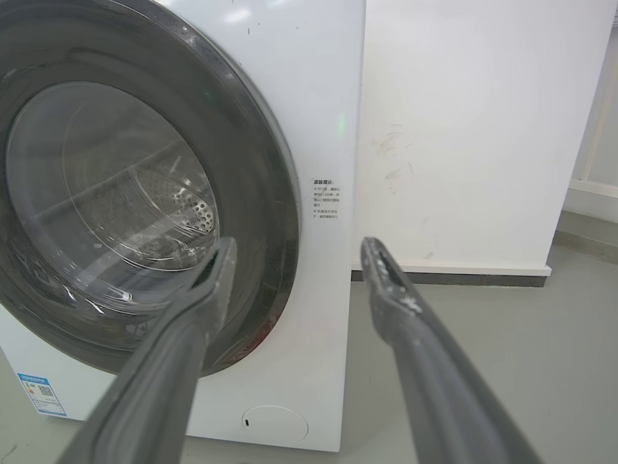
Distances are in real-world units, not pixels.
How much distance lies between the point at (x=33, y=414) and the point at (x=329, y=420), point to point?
0.655 m
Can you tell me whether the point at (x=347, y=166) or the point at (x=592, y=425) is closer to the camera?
The point at (x=347, y=166)
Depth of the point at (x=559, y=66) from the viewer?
0.785 m
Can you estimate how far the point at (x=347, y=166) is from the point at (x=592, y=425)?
0.718 m
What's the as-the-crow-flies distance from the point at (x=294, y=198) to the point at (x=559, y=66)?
0.869 m
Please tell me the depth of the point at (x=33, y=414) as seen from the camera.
0.645 m
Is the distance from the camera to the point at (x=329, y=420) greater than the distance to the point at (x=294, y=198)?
Yes
